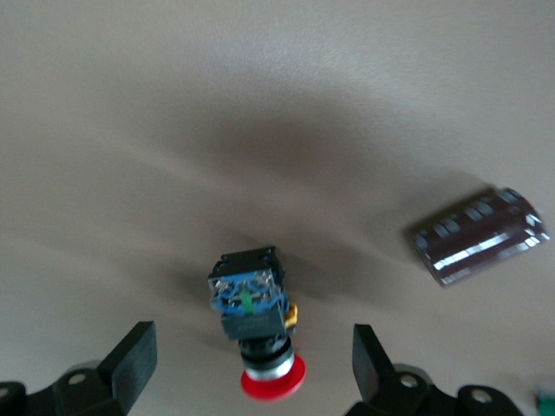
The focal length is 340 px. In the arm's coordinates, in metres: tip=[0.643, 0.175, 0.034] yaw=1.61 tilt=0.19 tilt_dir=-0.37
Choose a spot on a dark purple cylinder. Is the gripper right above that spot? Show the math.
Dark purple cylinder: at (496, 225)
Spot straight below the gripper: (259, 321)
Offset right in the picture ≈ 0.112 m
Offset up in the picture ≈ 0.051 m
Picture right, in the arm's axes = (cos(yaw), sin(yaw)) = (cos(1.61), sin(1.61)) = (-0.039, 0.999)
Picture up, in the arm's axes = (-sin(yaw), cos(yaw)) = (-0.999, -0.039)
Move = offset right × picture right + offset up × picture up = 0.112 × (-0.039, 0.999) + 0.051 × (-0.999, -0.039) = (-0.055, 0.110) m
New position = tip + move = (0.643, 0.175) + (-0.055, 0.110) = (0.588, 0.285) m
Distance to move = √((-0.055)² + 0.110²) = 0.123 m
Lined up (within 0.02 m)? 0.123 ≥ 0.02, so no
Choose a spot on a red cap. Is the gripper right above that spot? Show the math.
Red cap: at (272, 390)
Spot straight below the gripper: (259, 321)
Offset right in the picture ≈ 0.005 m
Offset up in the picture ≈ -0.045 m
Picture right, in the arm's axes = (cos(yaw), sin(yaw)) = (cos(1.61), sin(1.61)) = (-0.039, 0.999)
Picture up, in the arm's axes = (-sin(yaw), cos(yaw)) = (-0.999, -0.039)
Move = offset right × picture right + offset up × picture up = 0.005 × (-0.039, 0.999) + (-0.045) × (-0.999, -0.039) = (0.045, 0.007) m
New position = tip + move = (0.643, 0.175) + (0.045, 0.007) = (0.688, 0.182) m
Distance to move = √(0.045² + 0.007²) = 0.046 m
Lined up (within 0.02 m)? 0.046 ≥ 0.02, so no
